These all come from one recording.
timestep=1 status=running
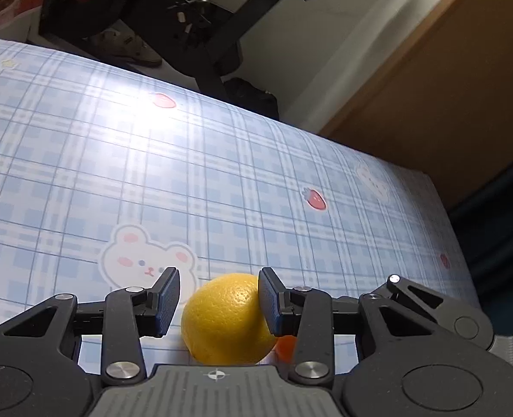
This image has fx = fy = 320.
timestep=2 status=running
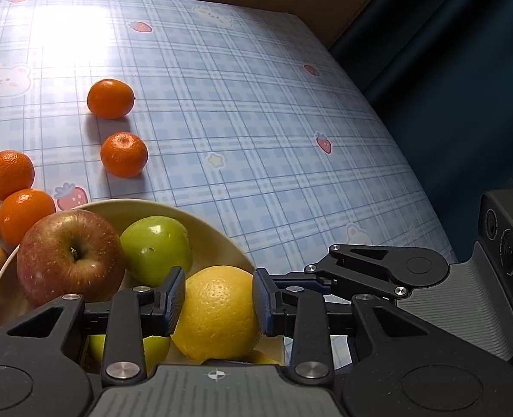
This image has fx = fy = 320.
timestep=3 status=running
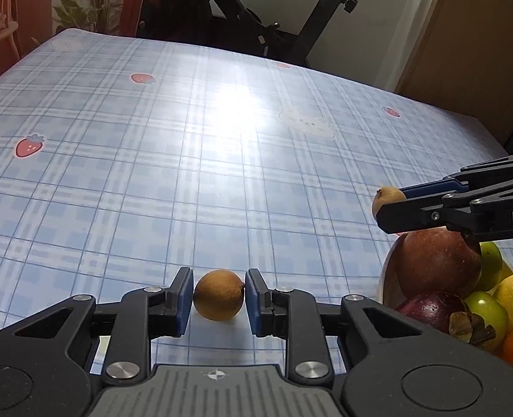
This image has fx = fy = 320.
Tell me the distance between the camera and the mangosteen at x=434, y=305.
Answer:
The camera is 14.1 centimeters from the mangosteen at x=434, y=305.
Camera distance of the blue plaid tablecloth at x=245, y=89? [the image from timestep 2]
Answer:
Close to 35.2 centimeters.
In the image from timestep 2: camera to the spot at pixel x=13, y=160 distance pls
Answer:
Around 15.7 centimeters.
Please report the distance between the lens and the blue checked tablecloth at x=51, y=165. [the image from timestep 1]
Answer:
Its depth is about 18.5 centimeters.
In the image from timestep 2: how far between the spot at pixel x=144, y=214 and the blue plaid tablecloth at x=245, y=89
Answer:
approx 21.6 centimeters
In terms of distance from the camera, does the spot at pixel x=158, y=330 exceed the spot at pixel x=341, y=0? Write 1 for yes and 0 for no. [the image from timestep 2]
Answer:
0
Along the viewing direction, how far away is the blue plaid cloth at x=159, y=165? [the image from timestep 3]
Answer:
About 23.3 centimeters from the camera.
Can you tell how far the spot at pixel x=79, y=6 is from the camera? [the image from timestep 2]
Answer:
About 28.9 centimeters.
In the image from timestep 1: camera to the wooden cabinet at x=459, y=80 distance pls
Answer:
Approximately 41.4 centimeters.
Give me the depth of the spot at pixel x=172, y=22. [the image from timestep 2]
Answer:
35.2 centimeters from the camera.
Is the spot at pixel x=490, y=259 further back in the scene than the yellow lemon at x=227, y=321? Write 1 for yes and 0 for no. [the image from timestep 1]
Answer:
1
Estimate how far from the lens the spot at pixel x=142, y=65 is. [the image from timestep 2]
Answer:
Somewhere near 29.1 centimeters.
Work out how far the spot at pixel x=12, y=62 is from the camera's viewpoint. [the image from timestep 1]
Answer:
Approximately 20.3 centimeters.
